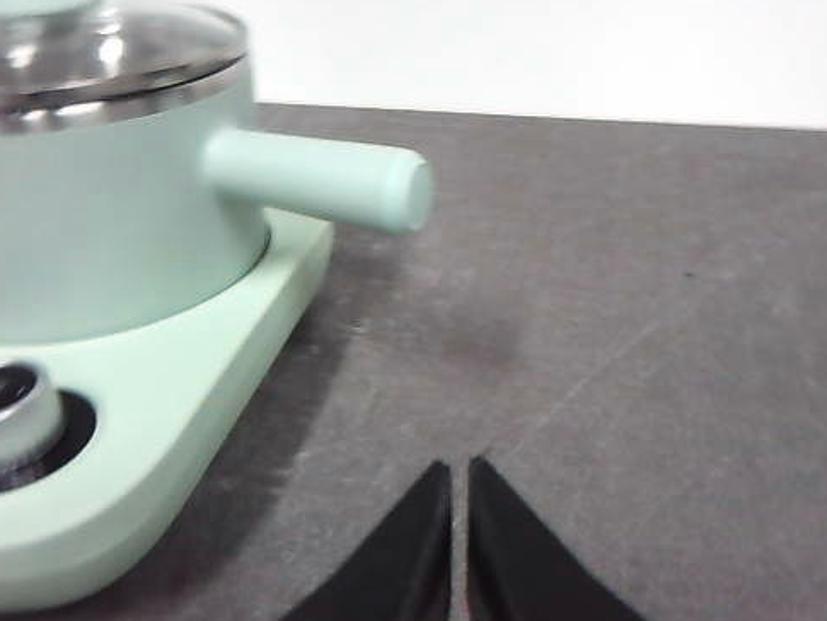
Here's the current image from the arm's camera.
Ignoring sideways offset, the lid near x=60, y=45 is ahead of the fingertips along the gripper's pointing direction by 17.9 centimeters.
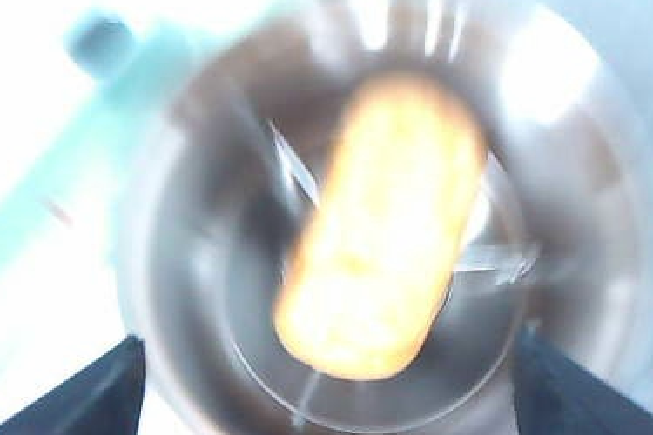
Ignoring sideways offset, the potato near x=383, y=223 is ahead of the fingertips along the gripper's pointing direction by 9.9 centimeters.
